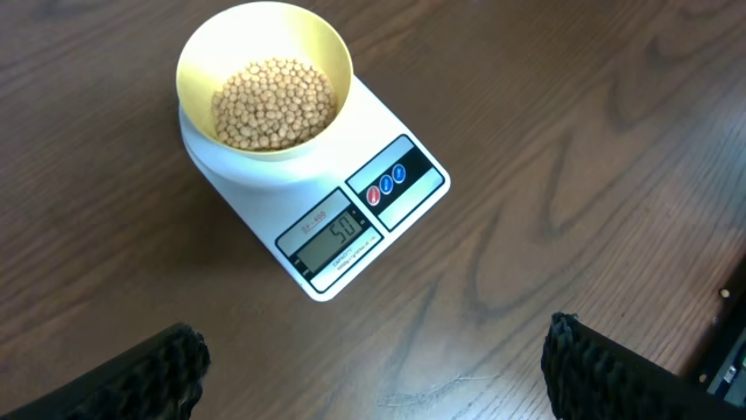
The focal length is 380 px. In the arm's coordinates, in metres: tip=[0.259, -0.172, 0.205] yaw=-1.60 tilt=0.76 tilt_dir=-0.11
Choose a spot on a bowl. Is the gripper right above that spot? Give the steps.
Bowl: pixel (201, 58)
Where the gripper would land: (352, 334)
Gap right in the image ≈ -0.115 m
Gap up in the image ≈ 0.187 m
Image right, in the arm's axes = (cos(yaw), sin(yaw)) = (cos(-1.60), sin(-1.60)) = (-0.029, -1.000)
Image up, in the arm's axes = (-sin(yaw), cos(yaw)) = (1.000, -0.029)
Move = gap right * image right + gap up * image up = -0.115 * (-0.029, -1.000) + 0.187 * (1.000, -0.029) = (0.190, 0.110) m
Goal = tip + move = (0.259, -0.172) + (0.190, 0.110) = (0.449, -0.062) m
Distance to move = sqrt(0.190^2 + 0.110^2) = 0.220 m
Lined up (within 0.02 m)? 0.220 >= 0.02, so no
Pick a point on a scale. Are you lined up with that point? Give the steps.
Scale: pixel (401, 201)
Where the gripper would land: (352, 334)
Gap right in the image ≈ 0.038 m
Gap up in the image ≈ 0.106 m
Image right, in the arm's axes = (cos(yaw), sin(yaw)) = (cos(-1.60), sin(-1.60)) = (-0.029, -1.000)
Image up, in the arm's axes = (-sin(yaw), cos(yaw)) = (1.000, -0.029)
Move = gap right * image right + gap up * image up = 0.038 * (-0.029, -1.000) + 0.106 * (1.000, -0.029) = (0.105, -0.041) m
Goal = tip + move = (0.259, -0.172) + (0.105, -0.041) = (0.364, -0.213) m
Distance to move = sqrt(0.105^2 + (-0.041)^2) = 0.113 m
Lined up (within 0.02 m)? 0.113 >= 0.02, so no
